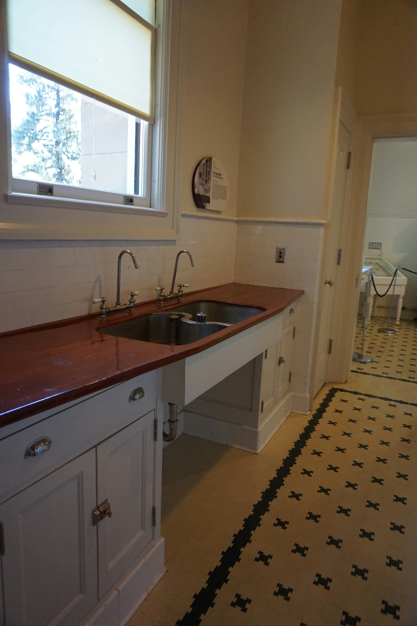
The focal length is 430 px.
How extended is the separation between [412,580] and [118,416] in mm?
1480

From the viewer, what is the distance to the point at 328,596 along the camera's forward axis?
5.74 ft

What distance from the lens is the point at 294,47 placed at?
3170 mm

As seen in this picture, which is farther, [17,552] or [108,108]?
[108,108]

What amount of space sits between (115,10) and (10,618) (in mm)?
2476

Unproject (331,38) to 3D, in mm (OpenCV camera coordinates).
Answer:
(859, -1922, 3021)

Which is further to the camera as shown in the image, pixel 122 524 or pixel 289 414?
pixel 289 414

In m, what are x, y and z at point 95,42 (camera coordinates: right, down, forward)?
(-0.52, -1.25, 2.00)

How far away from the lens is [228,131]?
327 centimetres

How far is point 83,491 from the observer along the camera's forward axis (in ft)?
4.35

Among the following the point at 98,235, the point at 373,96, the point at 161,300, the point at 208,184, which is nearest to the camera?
the point at 98,235

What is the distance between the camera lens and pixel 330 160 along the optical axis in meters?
3.21

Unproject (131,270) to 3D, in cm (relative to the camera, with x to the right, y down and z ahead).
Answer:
(-43, -23, 237)

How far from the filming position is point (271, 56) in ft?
10.7

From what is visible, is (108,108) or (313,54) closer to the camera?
(108,108)

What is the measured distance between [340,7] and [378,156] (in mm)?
5072

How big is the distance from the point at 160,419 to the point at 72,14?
1766 mm

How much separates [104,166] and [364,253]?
20.7ft

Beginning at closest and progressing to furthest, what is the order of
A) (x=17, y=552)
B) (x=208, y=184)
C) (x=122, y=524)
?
(x=17, y=552)
(x=122, y=524)
(x=208, y=184)

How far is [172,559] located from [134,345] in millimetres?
1012

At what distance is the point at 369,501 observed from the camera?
238cm

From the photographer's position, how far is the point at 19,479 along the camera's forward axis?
1.10 m

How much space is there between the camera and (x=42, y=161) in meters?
1.84
